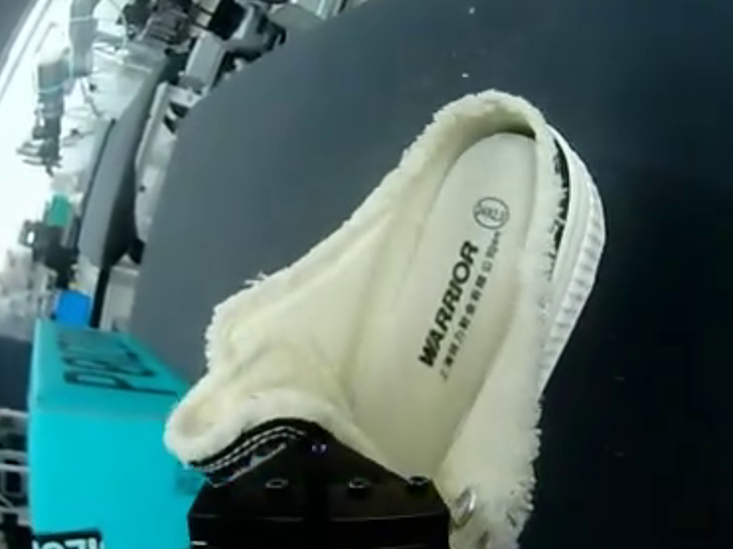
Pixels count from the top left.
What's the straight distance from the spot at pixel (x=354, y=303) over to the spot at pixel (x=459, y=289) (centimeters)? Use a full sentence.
The segment joining the spot at pixel (x=354, y=303) and the spot at pixel (x=459, y=289) has a length of 4 centimeters.
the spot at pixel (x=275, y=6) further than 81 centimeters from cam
Yes
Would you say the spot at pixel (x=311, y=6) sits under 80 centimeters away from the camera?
No
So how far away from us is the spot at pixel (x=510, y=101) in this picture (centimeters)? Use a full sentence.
The spot at pixel (x=510, y=101) has a depth from the camera of 13 centimeters.
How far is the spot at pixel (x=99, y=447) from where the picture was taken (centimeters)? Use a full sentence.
The spot at pixel (x=99, y=447) has a depth from the camera of 23 centimeters.
